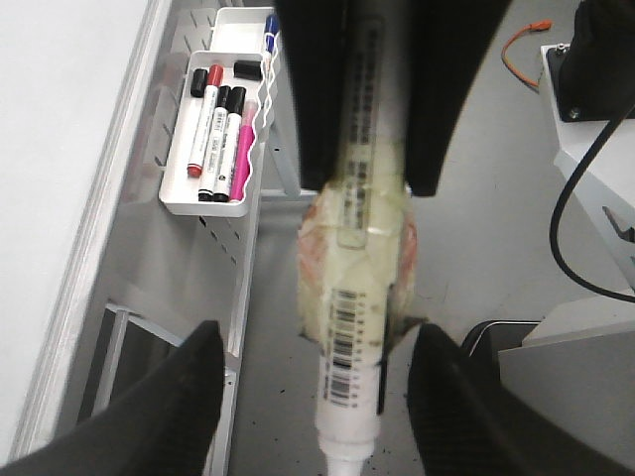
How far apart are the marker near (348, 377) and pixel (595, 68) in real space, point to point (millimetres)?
367

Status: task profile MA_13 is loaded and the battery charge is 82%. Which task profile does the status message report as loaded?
The loaded task profile is MA_13.

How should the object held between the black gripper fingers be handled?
It should be held with a steady, moderate grip so that it neither slips nor has its wrapping damaged.

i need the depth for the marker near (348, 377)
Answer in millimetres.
99

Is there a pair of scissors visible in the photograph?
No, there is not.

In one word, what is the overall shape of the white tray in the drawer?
Rectangular

